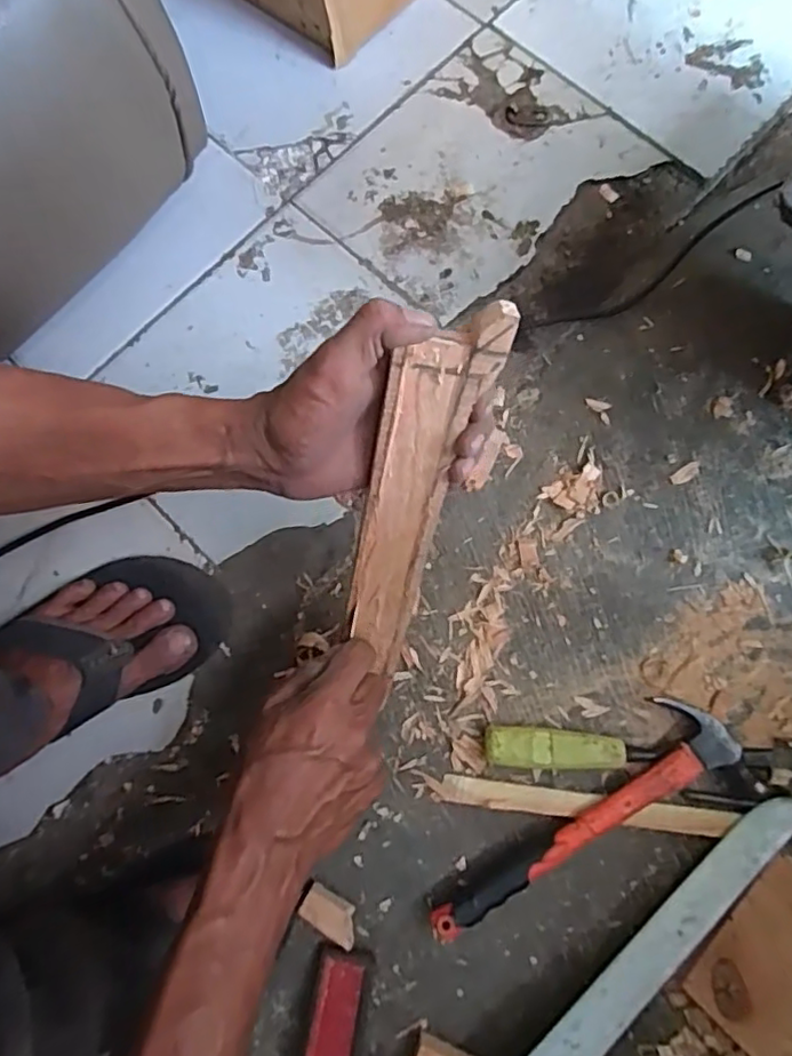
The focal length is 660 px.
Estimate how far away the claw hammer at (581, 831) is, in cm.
50.6
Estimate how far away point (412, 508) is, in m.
0.391
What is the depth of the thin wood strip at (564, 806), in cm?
51.0
